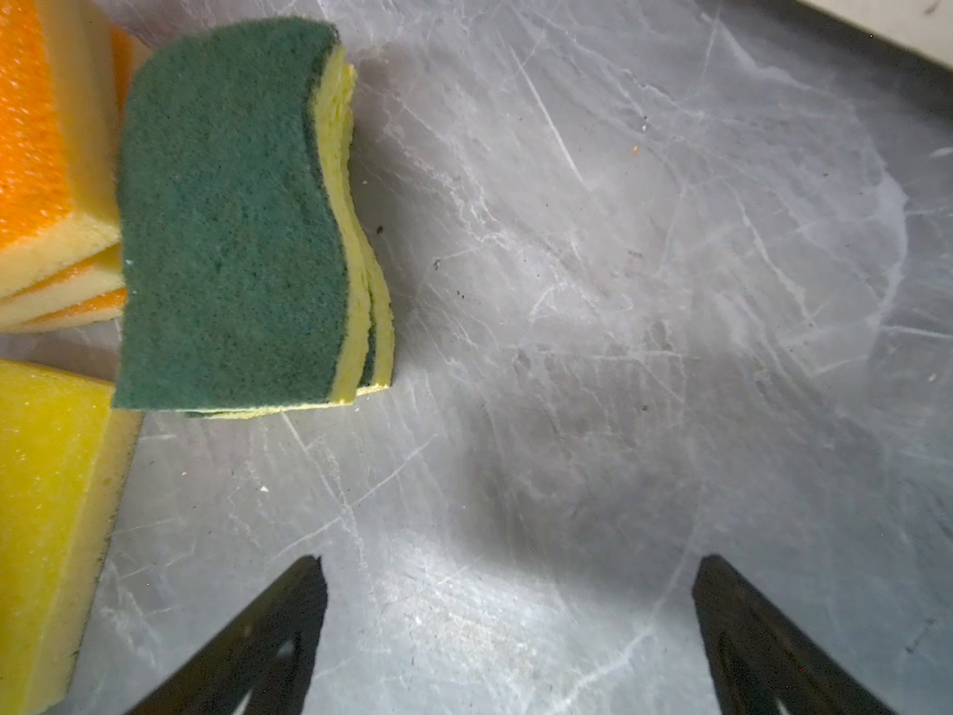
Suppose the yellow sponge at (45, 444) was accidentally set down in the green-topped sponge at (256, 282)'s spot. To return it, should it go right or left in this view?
left
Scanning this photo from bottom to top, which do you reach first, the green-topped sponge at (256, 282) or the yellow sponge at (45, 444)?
the yellow sponge
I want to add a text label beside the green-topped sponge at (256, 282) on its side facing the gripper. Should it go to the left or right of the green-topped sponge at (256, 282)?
right
